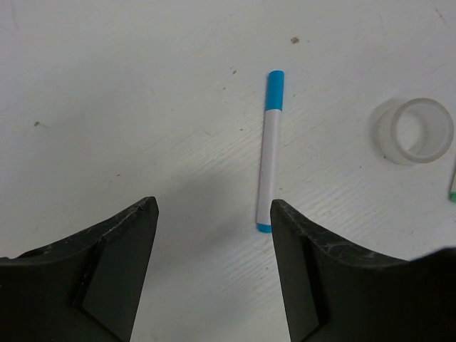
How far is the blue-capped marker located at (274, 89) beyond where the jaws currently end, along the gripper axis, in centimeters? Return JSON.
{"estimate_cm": 10.3}
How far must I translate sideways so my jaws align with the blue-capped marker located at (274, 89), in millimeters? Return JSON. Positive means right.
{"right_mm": 44}
